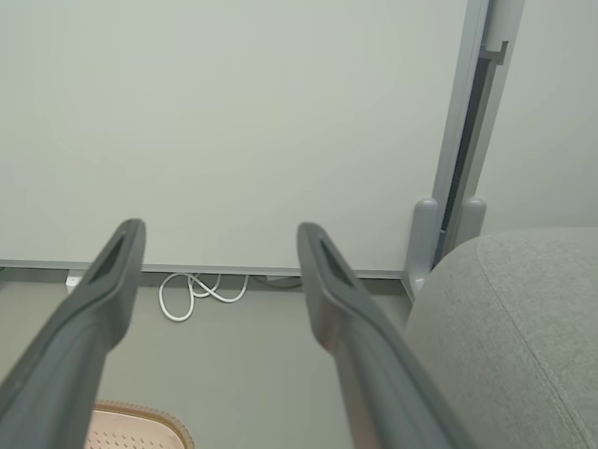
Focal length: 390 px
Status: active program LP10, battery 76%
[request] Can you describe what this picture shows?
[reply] Two grey gripper fingers reach toward a large plain white panel, with a looped white cable on the grey floor beneath it, part of a pinkish perforated container at the bottom left and a rounded grey upholstered piece on the right.
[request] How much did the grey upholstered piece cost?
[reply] I can't tell its price from a photo.
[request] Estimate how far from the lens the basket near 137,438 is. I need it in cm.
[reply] 45.3 cm or so.
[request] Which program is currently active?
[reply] The active program is LP10.
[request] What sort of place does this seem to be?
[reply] It looks like an indoor space with a plain grey floor and pale walls or panels.
